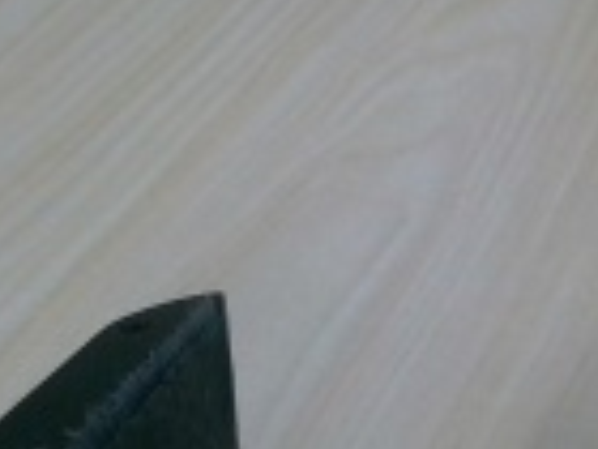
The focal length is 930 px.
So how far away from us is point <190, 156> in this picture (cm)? 25.2 centimetres
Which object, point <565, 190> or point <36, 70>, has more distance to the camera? point <36, 70>
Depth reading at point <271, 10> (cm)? 28.0 centimetres
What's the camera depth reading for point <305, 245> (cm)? 23.2 centimetres
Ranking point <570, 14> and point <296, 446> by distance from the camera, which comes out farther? point <570, 14>
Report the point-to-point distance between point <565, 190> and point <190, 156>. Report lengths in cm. 9.7 centimetres
